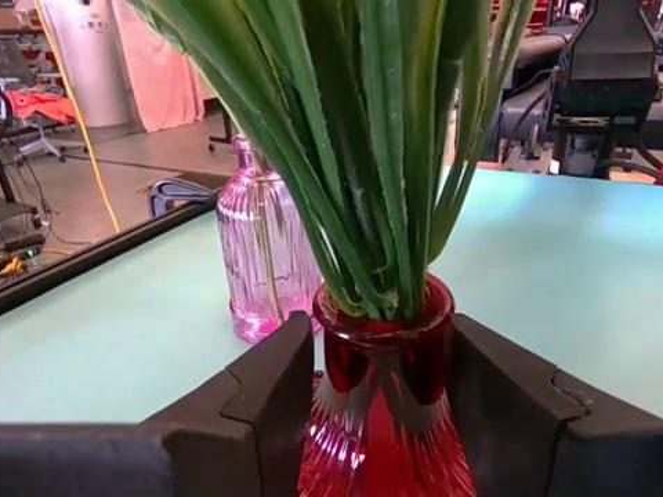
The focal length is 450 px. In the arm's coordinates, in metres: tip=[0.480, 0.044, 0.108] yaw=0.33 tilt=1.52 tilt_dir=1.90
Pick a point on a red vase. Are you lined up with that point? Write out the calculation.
Red vase: at (383, 446)
Going straight down, the gripper lands: below the image
Gap right in the image: about -0.001 m
Gap up in the image: about -0.021 m, after correcting for the viewing angle (in raw pixels, the point is above the landing spot)
Image right, in the arm's axes = (cos(yaw), sin(yaw)) = (cos(0.33), sin(0.33)) = (0.946, 0.324)
Image up, in the arm's axes = (-sin(yaw), cos(yaw)) = (-0.324, 0.946)
Move = gap right * image right + gap up * image up = -0.001 * (0.946, 0.324) + (-0.021) * (-0.324, 0.946) = (0.006, -0.020) m
Goal = tip + move = (0.480, 0.044) + (0.006, -0.020) = (0.486, 0.024) m
Distance to move = sqrt(0.006^2 + (-0.020)^2) = 0.021 m
Lined up (within 0.02 m)? 0.021 >= 0.02, so no
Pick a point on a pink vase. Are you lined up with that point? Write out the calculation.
Pink vase: at (272, 271)
Going straight down, the gripper lands: below the image
Gap right in the image: about -0.048 m
Gap up in the image: about 0.143 m
Image right, in the arm's axes = (cos(yaw), sin(yaw)) = (cos(0.33), sin(0.33)) = (0.946, 0.324)
Image up, in the arm's axes = (-sin(yaw), cos(yaw)) = (-0.324, 0.946)
Move = gap right * image right + gap up * image up = -0.048 * (0.946, 0.324) + 0.143 * (-0.324, 0.946) = (-0.092, 0.120) m
Goal = tip + move = (0.480, 0.044) + (-0.092, 0.120) = (0.388, 0.164) m
Distance to move = sqrt((-0.092)^2 + 0.120^2) = 0.151 m
Lined up (within 0.02 m)? 0.151 >= 0.02, so no
